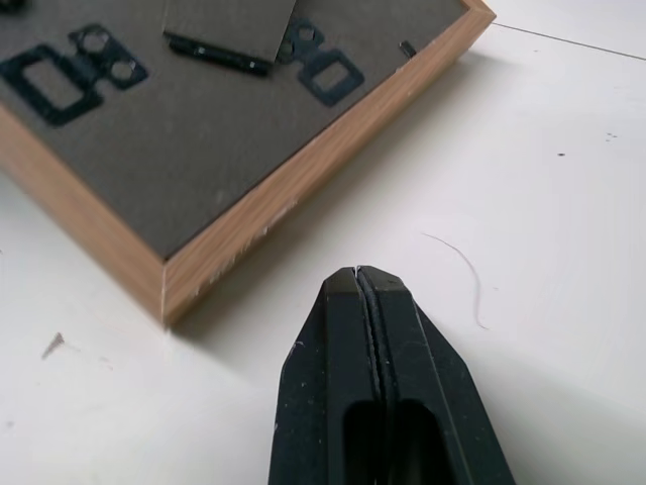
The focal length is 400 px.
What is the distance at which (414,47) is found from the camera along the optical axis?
0.148 m

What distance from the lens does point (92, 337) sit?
3.67 inches

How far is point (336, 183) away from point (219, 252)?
4.8 centimetres

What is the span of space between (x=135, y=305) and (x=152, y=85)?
63 millimetres

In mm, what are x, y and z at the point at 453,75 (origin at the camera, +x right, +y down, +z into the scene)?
(58, -71, 169)

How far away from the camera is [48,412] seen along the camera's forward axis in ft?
0.288

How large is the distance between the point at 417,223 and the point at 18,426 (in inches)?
4.42

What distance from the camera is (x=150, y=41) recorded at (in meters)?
0.119

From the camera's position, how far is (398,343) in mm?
66

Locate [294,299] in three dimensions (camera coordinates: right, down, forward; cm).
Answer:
(-0.6, 1.5, 10.3)

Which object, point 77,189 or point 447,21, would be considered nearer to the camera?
point 77,189

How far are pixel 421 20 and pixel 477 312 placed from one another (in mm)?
116

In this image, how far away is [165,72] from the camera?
4.57 inches

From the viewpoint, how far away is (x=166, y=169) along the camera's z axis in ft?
0.331

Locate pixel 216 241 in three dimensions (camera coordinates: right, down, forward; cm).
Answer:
(-2.5, 0.0, 9.8)

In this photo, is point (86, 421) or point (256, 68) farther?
point (256, 68)

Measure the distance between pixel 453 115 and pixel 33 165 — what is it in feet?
0.454

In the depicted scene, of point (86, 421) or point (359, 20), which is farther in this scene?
point (359, 20)

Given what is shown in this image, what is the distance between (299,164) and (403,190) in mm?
36

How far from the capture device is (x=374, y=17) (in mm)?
149

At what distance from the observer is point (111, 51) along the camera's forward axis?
0.115m
